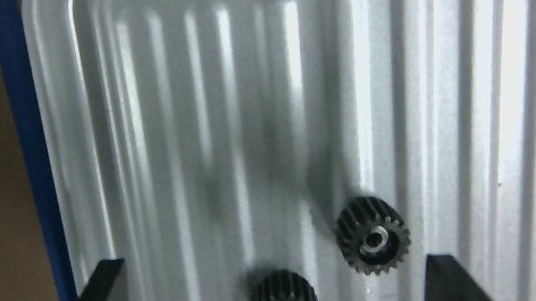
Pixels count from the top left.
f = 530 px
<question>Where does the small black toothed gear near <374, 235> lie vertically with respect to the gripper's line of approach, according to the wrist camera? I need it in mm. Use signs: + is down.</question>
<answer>-8</answer>
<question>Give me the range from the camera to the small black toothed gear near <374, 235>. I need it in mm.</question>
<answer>167</answer>
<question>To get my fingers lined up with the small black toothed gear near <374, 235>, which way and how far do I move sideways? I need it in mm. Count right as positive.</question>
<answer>+33</answer>
